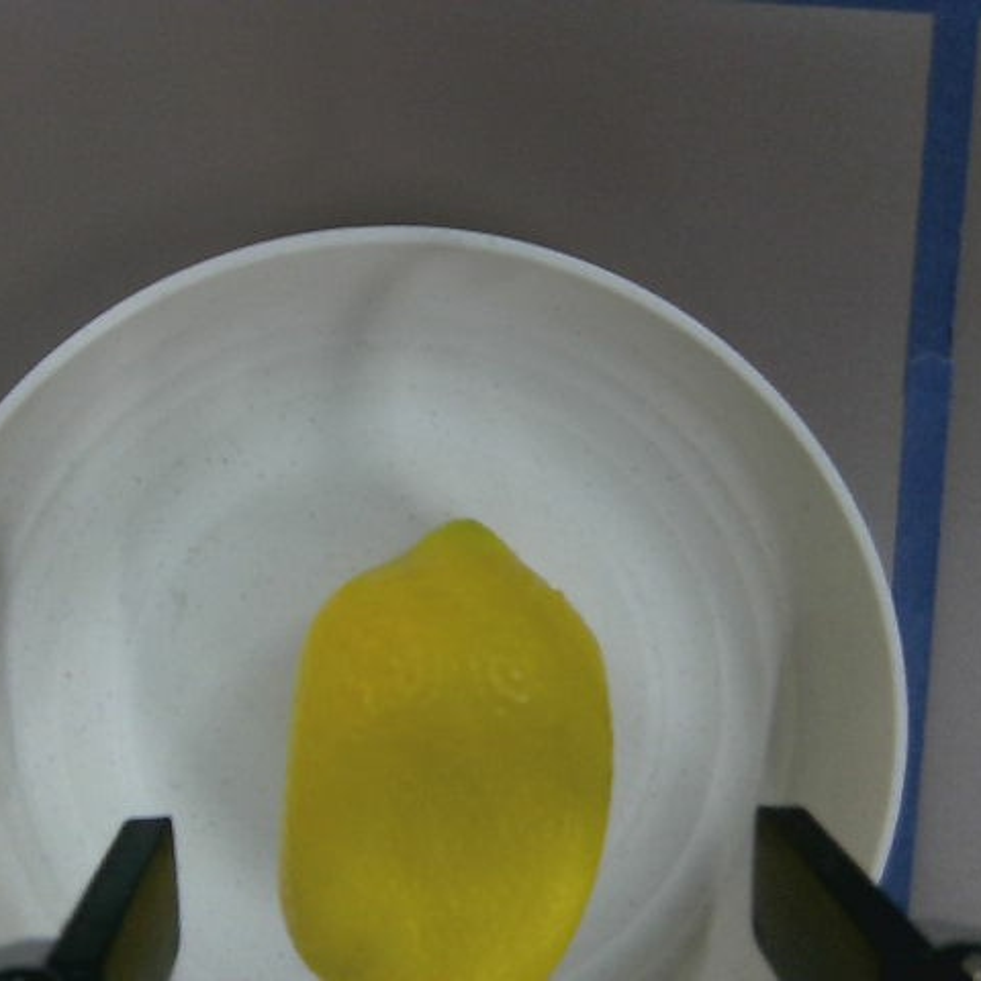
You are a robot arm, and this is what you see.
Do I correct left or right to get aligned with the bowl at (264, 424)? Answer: left
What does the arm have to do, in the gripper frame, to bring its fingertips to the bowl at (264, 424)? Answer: 1.5 inches to the left, then 2.6 inches up, then 1.7 inches forward
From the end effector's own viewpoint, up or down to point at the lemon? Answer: up
